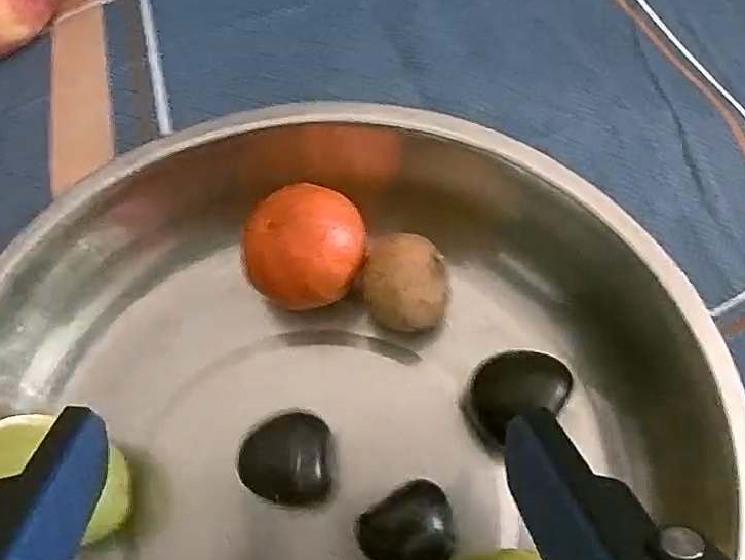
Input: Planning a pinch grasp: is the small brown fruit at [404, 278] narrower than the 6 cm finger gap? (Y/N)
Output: Y.
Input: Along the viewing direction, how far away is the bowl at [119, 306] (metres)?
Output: 0.195 m.
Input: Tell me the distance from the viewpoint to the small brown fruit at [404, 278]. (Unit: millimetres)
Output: 168 mm.
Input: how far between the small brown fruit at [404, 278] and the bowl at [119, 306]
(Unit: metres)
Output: 0.091 m.
